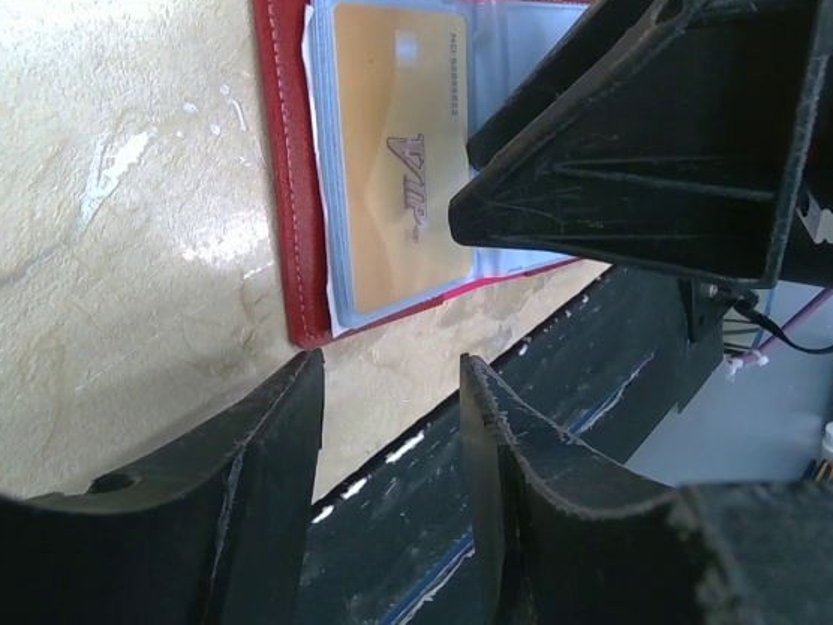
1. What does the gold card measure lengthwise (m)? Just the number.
0.086
